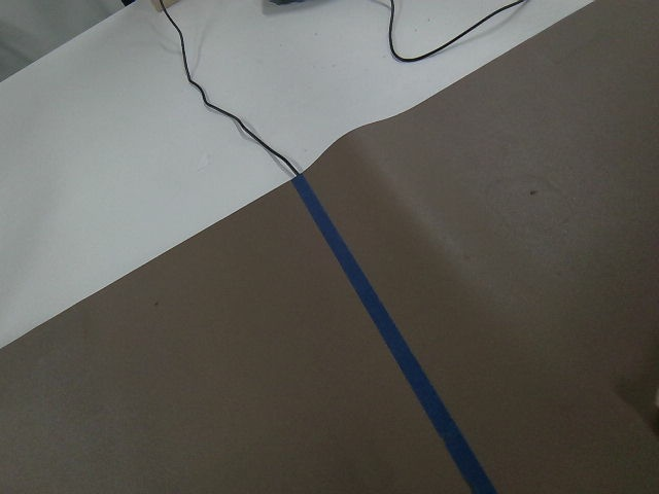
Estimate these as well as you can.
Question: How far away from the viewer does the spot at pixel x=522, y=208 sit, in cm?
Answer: 29.3 centimetres.

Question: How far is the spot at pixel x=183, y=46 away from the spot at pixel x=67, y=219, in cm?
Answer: Around 31.1 centimetres.

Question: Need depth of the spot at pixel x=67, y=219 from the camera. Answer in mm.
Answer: It's 594 millimetres away.

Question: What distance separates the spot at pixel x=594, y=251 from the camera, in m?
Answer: It's 0.265 metres away.

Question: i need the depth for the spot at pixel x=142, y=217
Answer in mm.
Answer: Roughly 552 millimetres from the viewpoint.

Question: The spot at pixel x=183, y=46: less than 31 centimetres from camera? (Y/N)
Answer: N

